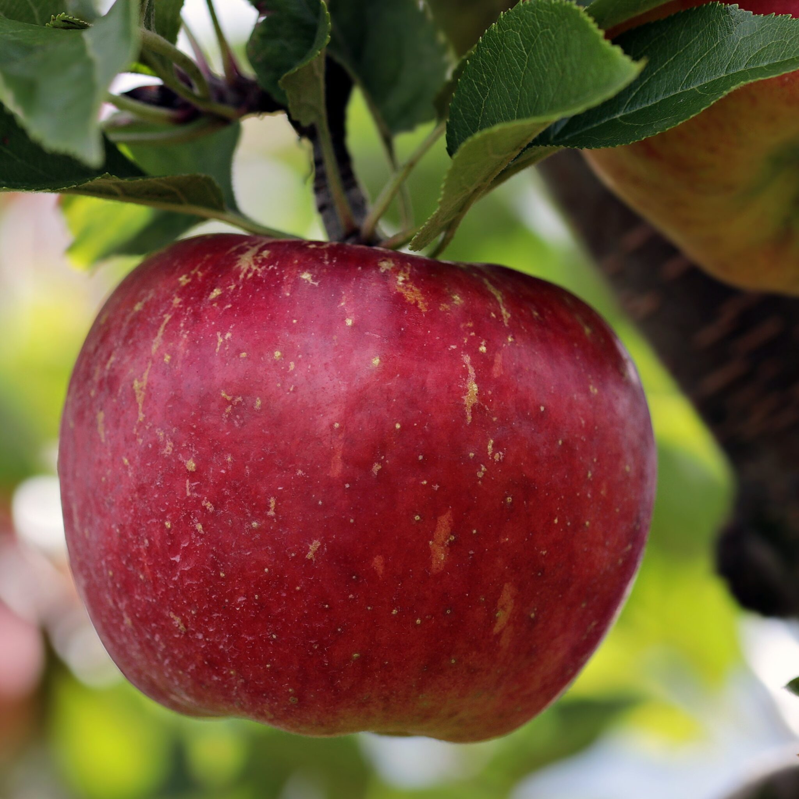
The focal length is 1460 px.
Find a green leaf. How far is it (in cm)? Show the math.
Location: (141, 221)
Opposite edges: (71, 254), (239, 134)
Apparent size = √((239 − 71)² + (254 − 134)²) = 206 px
Actual size ≈ 3.4 cm
Distance from the camera = focal length × actual size ÷ apparent size = 1460 × 3.4 ÷ 206 = 24.1 cm
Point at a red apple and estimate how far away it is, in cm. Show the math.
Location: (351, 487)
Opposite edges: (63, 451), (646, 522)
Apparent size = √((646 − 63)² + (522 − 451)²) = 587 px
Actual size ≈ 7.5 cm
Distance from the camera = focal length × actual size ÷ apparent size = 1460 × 7.5 ÷ 587 = 18.7 cm
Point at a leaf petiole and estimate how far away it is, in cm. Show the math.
Location: (398, 181)
Opposite edges: (361, 234), (442, 122)
Apparent size = √((442 − 361)² + (234 − 122)²) = 138 px
Actual size ≈ 1.9 cm
Distance from the camera = focal length × actual size ÷ apparent size = 1460 × 1.9 ÷ 138 = 20.1 cm
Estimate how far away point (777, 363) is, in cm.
29.7
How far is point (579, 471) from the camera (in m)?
0.19
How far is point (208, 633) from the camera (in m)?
0.19
